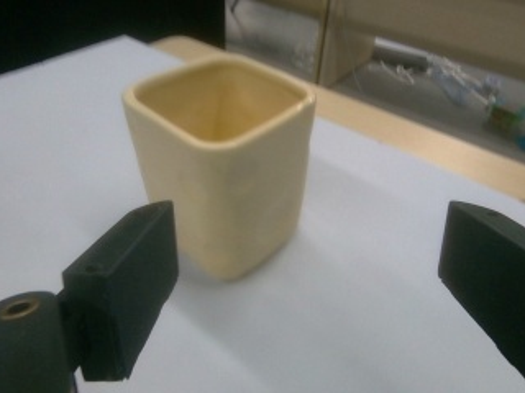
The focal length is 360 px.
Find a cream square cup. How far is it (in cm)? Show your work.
Position in the image: (220, 113)
Opposite edges: (207, 60), (262, 262)
Size in pixels = sqrt((262 - 207)^2 + (262 - 60)^2) = 209 px
Real size ≈ 13.0 cm
Distance from the camera = focal length * real size / size in pixels = 360 * 13.0 / 209 = 22.4 cm
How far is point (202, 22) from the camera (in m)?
1.080
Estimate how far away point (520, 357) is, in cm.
6.9
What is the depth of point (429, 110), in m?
1.761
